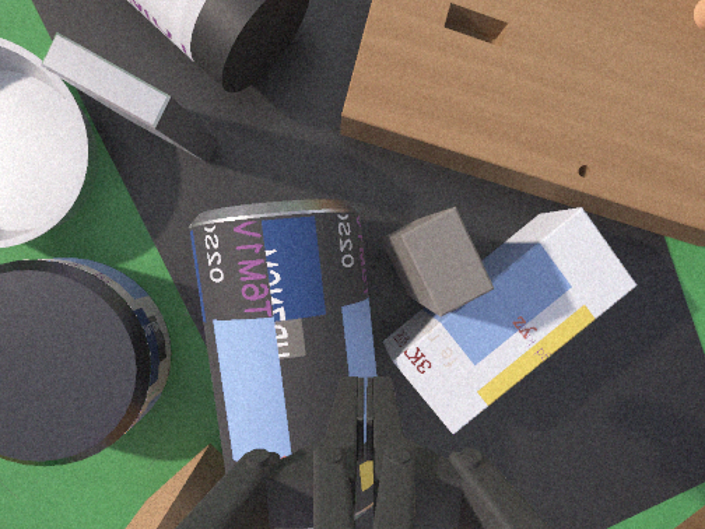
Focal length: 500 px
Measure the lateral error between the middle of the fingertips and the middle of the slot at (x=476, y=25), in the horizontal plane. 13.8 cm.
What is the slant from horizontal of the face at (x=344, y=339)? 41°.
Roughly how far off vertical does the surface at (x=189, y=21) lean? 45°.
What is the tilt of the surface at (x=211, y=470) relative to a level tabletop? 90°.
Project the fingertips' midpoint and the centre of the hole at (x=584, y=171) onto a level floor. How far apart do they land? 12.0 cm.
